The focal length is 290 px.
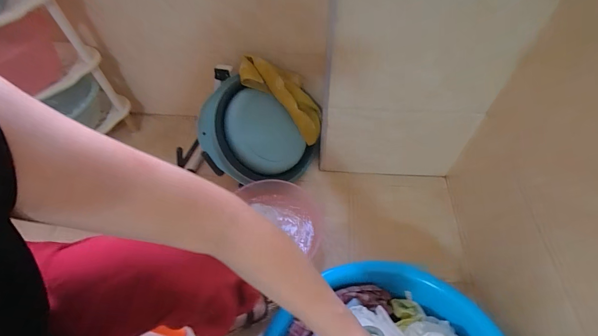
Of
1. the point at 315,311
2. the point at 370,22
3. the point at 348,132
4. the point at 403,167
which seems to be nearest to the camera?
the point at 315,311

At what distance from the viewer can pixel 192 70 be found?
1.010 meters

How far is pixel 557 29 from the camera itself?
542 millimetres

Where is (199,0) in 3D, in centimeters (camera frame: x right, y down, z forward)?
(-27.2, -45.9, 80.0)

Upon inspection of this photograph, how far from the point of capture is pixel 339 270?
25.25 inches

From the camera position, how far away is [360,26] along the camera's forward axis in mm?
687

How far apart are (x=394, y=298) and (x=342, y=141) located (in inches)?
16.96

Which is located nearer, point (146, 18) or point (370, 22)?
point (370, 22)

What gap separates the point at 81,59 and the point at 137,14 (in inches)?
8.28

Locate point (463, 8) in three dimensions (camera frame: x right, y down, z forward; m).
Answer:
(0.333, -0.323, 0.592)

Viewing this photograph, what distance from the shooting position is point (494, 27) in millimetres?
604

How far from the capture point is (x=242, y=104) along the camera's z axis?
83.5 centimetres

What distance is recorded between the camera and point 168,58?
979mm

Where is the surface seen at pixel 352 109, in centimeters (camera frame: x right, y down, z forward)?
(13.7, -14.9, 74.5)

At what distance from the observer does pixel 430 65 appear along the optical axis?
0.710 metres

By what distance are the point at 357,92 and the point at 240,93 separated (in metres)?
0.329

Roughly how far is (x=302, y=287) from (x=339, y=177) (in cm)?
68.3

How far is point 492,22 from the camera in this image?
1.968 feet

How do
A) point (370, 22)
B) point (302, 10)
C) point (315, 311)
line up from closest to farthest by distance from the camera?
point (315, 311) < point (370, 22) < point (302, 10)

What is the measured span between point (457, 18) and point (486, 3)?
5.4 cm

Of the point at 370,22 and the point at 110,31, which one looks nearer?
the point at 370,22

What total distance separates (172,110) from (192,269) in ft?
2.958

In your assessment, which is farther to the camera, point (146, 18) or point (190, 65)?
point (190, 65)
